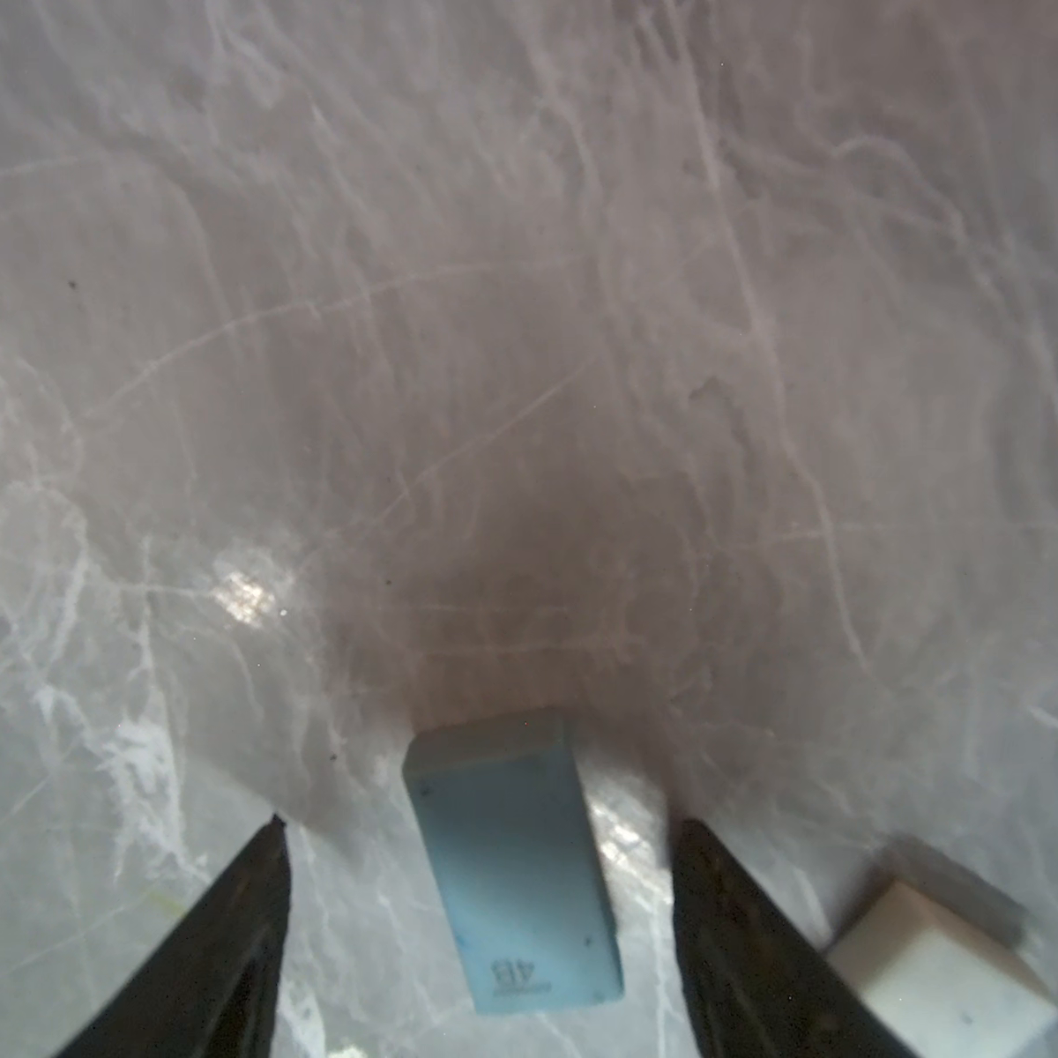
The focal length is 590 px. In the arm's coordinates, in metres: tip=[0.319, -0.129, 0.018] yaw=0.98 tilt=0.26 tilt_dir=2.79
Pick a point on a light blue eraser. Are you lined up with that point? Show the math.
Light blue eraser: at (515, 861)
Spot straight below the gripper: (486, 855)
Error right in the image ~ 0.005 m
Error up in the image ~ 0.003 m
Image right, in the arm's axes = (cos(yaw), sin(yaw)) = (cos(0.98), sin(0.98)) = (0.557, 0.830)
Image up, in the arm's axes = (-sin(yaw), cos(yaw)) = (-0.830, 0.557)
Move = error right * image right + error up * image up = 0.005 * (0.557, 0.830) + 0.003 * (-0.830, 0.557) = (0.000, 0.006) m
Goal = tip + move = (0.319, -0.129) + (0.000, 0.006) = (0.319, -0.123) m
Distance to move = sqrt(0.000**2 + 0.006**2) = 0.006 m
Lined up (within 0.02 m)? 0.006 < 0.02, so yes
